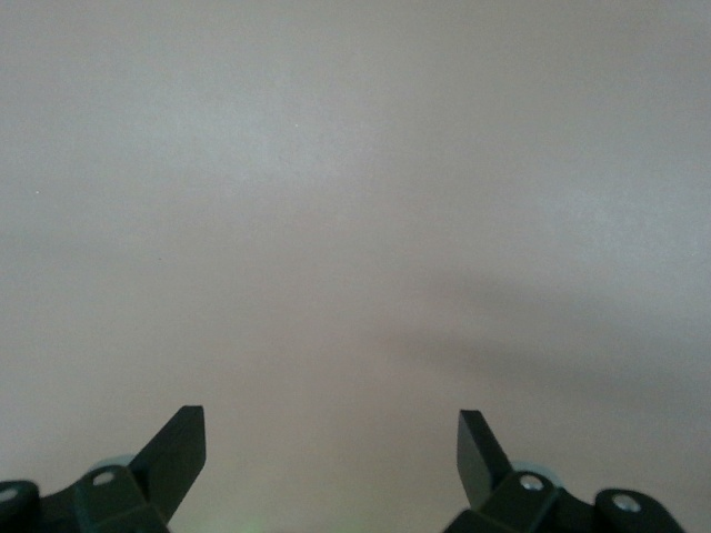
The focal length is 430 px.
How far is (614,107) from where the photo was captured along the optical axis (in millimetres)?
567

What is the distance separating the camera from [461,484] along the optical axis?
0.648 meters

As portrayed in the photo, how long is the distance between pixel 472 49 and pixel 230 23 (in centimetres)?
32.7

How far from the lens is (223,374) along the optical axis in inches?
25.34

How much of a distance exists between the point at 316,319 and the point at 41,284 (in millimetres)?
416

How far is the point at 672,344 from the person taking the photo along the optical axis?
60.5cm

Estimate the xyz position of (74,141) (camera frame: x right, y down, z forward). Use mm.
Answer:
(-405, -185, 608)

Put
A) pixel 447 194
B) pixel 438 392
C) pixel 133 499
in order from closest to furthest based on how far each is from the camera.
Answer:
pixel 133 499, pixel 447 194, pixel 438 392

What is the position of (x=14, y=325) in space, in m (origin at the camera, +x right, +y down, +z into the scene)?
(-0.523, 0.083, 0.649)

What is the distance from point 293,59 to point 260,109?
80mm

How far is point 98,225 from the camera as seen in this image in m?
0.623

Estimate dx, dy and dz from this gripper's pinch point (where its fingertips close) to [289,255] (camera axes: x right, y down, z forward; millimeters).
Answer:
(-89, -84, 451)

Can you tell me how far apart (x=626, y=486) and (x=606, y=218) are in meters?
0.401

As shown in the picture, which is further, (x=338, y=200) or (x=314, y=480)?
(x=314, y=480)

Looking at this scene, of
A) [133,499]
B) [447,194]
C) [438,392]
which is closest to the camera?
[133,499]

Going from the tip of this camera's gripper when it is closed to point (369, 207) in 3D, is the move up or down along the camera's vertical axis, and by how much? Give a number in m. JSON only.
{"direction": "up", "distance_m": 0.152}

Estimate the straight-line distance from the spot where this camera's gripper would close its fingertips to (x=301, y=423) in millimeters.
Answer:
518

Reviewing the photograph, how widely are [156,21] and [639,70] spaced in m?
0.649

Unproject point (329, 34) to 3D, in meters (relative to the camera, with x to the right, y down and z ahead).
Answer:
(-0.040, -0.317, 0.573)

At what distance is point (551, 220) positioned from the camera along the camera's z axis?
0.591 meters

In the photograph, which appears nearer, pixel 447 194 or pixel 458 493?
pixel 447 194

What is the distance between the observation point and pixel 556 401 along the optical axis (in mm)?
624

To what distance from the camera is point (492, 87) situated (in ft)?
1.876

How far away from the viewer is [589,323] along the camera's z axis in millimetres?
607

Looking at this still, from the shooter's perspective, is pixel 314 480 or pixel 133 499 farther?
pixel 314 480

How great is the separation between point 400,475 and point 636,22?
0.705 metres

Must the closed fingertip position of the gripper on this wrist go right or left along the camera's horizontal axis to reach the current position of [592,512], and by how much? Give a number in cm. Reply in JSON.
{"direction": "right", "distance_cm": 6.6}
